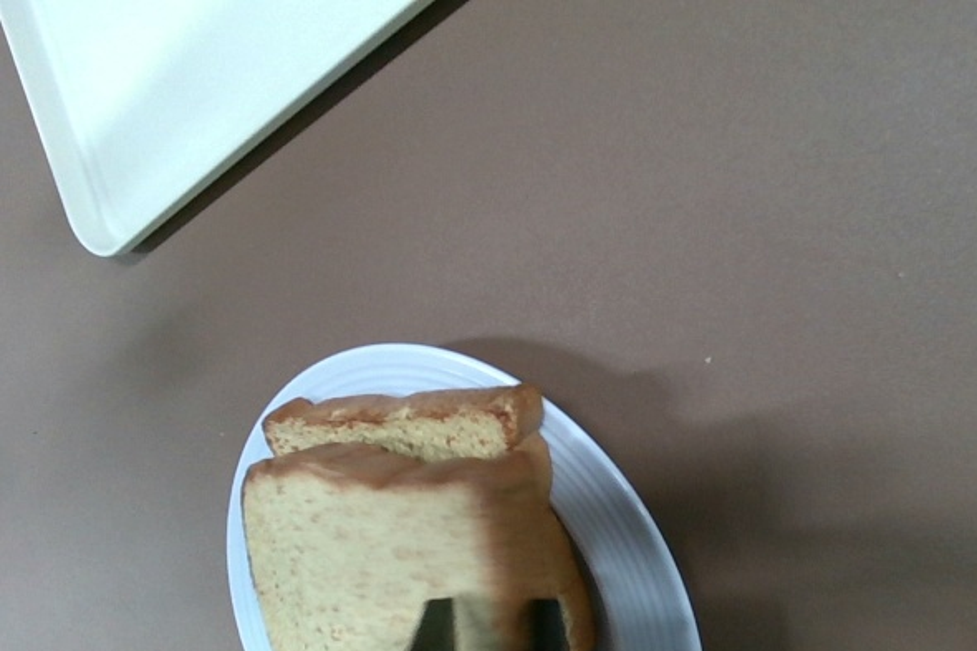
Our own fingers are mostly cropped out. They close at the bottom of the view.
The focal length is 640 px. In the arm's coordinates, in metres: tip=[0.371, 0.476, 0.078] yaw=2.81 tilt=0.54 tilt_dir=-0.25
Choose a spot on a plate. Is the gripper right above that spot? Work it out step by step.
Plate: at (633, 532)
Going straight down, the gripper lands at: (498, 627)
Error right in the picture ≈ 0.020 m
Error up in the picture ≈ 0.015 m
Picture right, in the arm's axes = (cos(yaw), sin(yaw)) = (cos(2.81), sin(2.81)) = (-0.946, 0.326)
Picture up, in the arm's axes = (-sin(yaw), cos(yaw)) = (-0.326, -0.946)
Move = error right × picture right + error up × picture up = 0.020 × (-0.946, 0.326) + 0.015 × (-0.326, -0.946) = (-0.024, -0.008) m
New position = tip + move = (0.371, 0.476) + (-0.024, -0.008) = (0.347, 0.468) m
Length of the move = √((-0.024)² + (-0.008)²) = 0.025 m
Lined up (within 0.02 m)? 0.025 ≥ 0.02, so no
